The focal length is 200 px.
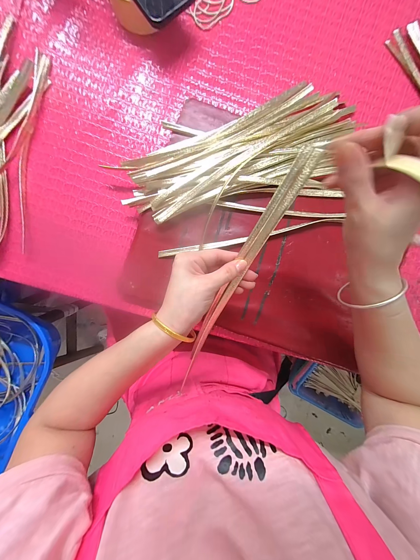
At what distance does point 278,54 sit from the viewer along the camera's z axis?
31.7cm

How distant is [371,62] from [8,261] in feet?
2.172

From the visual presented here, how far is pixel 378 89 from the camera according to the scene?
12.67 inches

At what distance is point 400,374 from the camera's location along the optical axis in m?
0.218

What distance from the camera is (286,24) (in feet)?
1.038

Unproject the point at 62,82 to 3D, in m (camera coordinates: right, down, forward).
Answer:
(-0.228, -0.306, 0.313)

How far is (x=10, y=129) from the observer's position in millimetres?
308

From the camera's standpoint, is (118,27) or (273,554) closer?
(273,554)

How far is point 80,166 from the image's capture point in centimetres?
32.0

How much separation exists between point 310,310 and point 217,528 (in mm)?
265

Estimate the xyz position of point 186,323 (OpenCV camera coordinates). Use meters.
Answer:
(-0.023, 0.043, 0.196)

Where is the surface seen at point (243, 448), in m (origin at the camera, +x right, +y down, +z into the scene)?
(0.034, 0.169, 0.203)

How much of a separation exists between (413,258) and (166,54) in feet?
1.672

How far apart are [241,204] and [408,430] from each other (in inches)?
12.62

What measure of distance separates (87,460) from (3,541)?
0.093 m

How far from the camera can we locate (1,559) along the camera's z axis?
13.2 cm

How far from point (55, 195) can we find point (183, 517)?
42.5 cm

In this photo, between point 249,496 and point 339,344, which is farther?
point 339,344

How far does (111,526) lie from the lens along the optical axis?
149 millimetres

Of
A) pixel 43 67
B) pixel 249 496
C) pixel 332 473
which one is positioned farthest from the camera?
pixel 43 67

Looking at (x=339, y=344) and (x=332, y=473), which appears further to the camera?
(x=339, y=344)

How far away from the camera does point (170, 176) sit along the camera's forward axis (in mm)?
280

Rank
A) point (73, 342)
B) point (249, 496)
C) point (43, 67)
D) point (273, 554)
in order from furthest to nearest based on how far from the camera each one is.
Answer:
point (73, 342) → point (43, 67) → point (249, 496) → point (273, 554)
